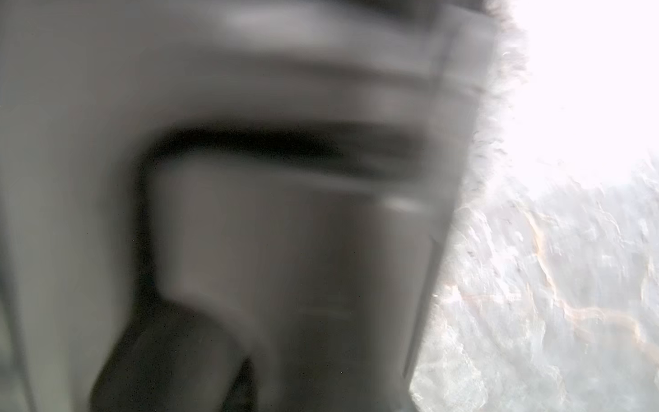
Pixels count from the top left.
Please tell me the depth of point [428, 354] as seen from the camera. Depth: 0.271 metres.
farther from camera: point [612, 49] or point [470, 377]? Point [470, 377] is further away.
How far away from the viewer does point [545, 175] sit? Somewhere near 0.207 metres.
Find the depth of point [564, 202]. Somewhere near 0.209 metres.
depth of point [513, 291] I'd say 0.235 metres.
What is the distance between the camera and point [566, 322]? Depth: 0.232 metres.
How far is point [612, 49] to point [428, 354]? Estimated: 0.235 metres.
